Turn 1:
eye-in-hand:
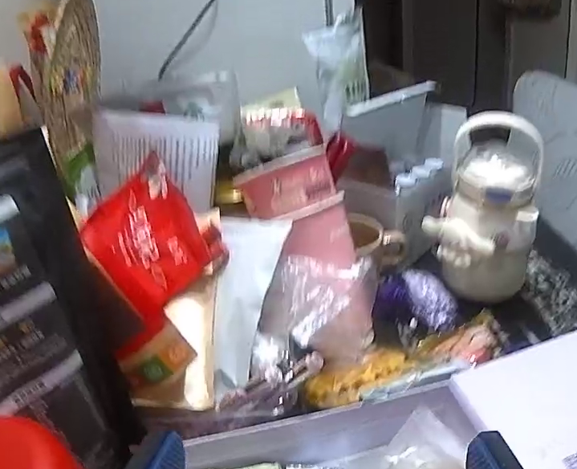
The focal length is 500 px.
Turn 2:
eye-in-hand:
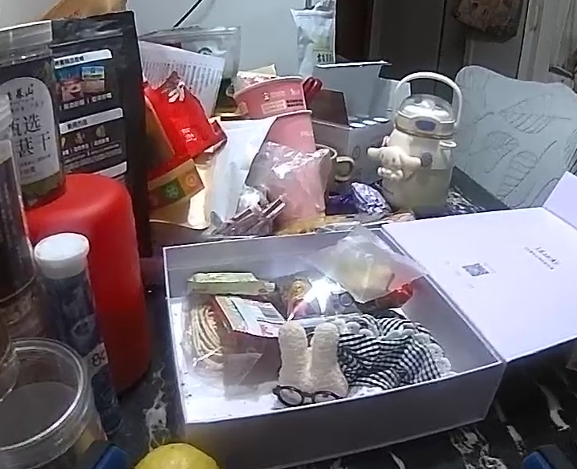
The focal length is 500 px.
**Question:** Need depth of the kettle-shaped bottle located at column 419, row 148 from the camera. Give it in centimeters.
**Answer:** 63.4

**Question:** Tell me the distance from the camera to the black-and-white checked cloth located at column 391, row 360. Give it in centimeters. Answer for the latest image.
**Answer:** 34.2

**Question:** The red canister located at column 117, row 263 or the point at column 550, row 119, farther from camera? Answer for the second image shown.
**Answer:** point at column 550, row 119

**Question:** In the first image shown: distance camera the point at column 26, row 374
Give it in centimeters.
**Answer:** 25.6

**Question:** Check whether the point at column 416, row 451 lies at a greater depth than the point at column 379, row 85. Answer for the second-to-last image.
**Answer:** No

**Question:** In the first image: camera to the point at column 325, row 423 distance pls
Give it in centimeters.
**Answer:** 32.7

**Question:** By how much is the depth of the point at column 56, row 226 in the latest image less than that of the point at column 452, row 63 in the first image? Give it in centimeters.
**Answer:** 287.9

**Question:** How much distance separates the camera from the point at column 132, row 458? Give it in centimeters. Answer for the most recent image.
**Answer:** 30.3

